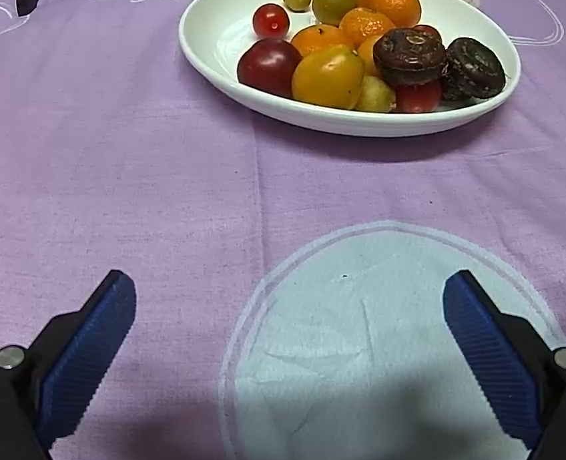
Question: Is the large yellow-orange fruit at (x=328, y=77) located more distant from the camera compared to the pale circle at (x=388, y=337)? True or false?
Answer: True.

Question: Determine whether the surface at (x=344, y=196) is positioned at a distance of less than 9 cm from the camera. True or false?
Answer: False.

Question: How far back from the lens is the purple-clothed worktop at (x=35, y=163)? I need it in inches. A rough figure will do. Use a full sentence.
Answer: From the viewpoint of this photo, the purple-clothed worktop at (x=35, y=163) is 8 in away.

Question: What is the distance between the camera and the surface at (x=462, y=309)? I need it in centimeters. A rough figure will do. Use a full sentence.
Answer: In this image, the depth of the surface at (x=462, y=309) is roughly 10 cm.

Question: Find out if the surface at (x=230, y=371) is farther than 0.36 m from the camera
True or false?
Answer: False.

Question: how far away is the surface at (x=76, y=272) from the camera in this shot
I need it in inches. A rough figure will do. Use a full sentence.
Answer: The camera sees the surface at (x=76, y=272) at a depth of 7 in.

